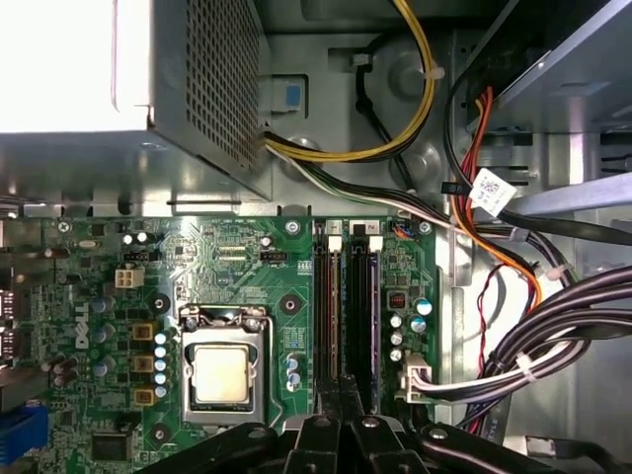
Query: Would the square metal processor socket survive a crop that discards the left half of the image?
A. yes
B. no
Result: B. no
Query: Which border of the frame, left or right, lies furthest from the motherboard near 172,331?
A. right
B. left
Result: A. right
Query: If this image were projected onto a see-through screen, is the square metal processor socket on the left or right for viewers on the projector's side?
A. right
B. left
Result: B. left
